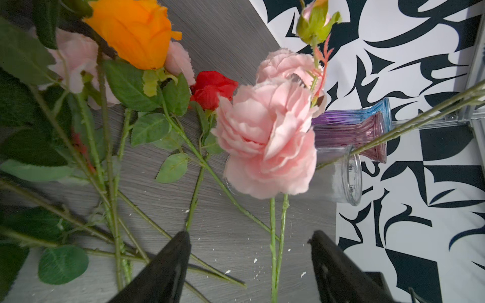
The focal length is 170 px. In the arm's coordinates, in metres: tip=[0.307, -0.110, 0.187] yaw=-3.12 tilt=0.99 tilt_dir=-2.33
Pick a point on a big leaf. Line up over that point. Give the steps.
Big leaf: at (123, 75)
Going straight down, the gripper lands at: (143, 206)
Error right in the image ≈ -0.042 m
Error up in the image ≈ 0.129 m
Image right, in the arm's axes = (cos(yaw), sin(yaw)) = (cos(-3.12), sin(-3.12)) = (-1.000, -0.022)
Image up, in the arm's axes = (-sin(yaw), cos(yaw)) = (0.022, -1.000)
Move = error right · image right + error up · image up = -0.042 · (-1.000, -0.022) + 0.129 · (0.022, -1.000) = (0.045, -0.128) m
New position = tip + move = (0.307, -0.110) + (0.045, -0.128) = (0.352, -0.238) m
Distance to move = √(0.045² + (-0.128)²) = 0.136 m
Already lined up (within 0.02 m)? 0.136 ≥ 0.02, so no
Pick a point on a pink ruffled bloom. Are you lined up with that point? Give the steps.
Pink ruffled bloom: at (177, 63)
Going straight down, the gripper lands at: (143, 206)
Error right in the image ≈ 0.004 m
Error up in the image ≈ 0.157 m
Image right, in the arm's axes = (cos(yaw), sin(yaw)) = (cos(-3.12), sin(-3.12)) = (-1.000, -0.022)
Image up, in the arm's axes = (-sin(yaw), cos(yaw)) = (0.022, -1.000)
Move = error right · image right + error up · image up = 0.004 · (-1.000, -0.022) + 0.157 · (0.022, -1.000) = (-0.001, -0.157) m
New position = tip + move = (0.307, -0.110) + (-0.001, -0.157) = (0.306, -0.267) m
Distance to move = √((-0.001)² + (-0.157)²) = 0.157 m
Lined up (within 0.02 m)? 0.157 ≥ 0.02, so no
